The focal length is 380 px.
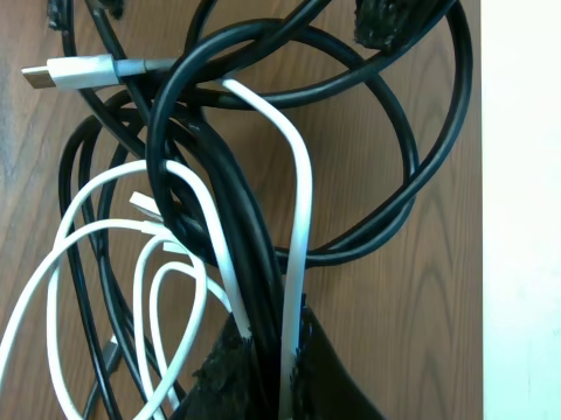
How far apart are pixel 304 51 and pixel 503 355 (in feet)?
1.396

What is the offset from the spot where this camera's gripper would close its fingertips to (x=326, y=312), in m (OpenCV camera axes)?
(0.050, 0.064, 0.273)

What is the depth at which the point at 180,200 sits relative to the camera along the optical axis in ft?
0.307

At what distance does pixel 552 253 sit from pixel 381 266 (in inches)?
8.15

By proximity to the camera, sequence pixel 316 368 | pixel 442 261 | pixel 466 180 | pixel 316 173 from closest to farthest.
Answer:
pixel 316 368
pixel 316 173
pixel 442 261
pixel 466 180

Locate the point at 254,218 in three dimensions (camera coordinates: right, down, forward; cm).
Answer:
(-0.6, 0.2, 8.4)

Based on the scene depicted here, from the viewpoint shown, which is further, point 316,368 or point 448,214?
point 448,214

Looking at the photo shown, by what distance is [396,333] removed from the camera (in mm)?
415

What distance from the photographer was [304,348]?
70mm

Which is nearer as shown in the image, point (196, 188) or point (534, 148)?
point (196, 188)

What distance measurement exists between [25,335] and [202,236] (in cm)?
21.9

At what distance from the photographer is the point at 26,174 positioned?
0.244 m

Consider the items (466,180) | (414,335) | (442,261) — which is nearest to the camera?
(414,335)

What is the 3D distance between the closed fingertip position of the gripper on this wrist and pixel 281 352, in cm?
1.9

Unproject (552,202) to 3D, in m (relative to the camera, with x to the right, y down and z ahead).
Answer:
(0.317, -0.009, 0.459)

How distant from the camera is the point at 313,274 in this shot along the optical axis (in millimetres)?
363

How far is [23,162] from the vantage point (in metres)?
0.244

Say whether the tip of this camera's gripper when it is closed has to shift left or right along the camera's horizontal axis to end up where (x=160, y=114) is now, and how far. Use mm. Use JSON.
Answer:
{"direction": "left", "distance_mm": 22}

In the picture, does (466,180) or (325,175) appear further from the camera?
(466,180)

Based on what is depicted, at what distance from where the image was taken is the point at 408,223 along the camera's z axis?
17.37 inches

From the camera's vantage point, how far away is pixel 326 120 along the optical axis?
15.41 inches

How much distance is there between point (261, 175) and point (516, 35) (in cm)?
43.8

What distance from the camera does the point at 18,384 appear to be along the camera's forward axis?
0.758ft

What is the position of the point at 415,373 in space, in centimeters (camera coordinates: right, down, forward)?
(14.7, 18.0, 42.4)

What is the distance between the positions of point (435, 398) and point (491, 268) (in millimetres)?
180

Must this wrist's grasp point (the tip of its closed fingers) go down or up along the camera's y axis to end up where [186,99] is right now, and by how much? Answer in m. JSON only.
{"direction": "up", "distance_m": 0.062}

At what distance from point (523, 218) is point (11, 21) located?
55.6 cm
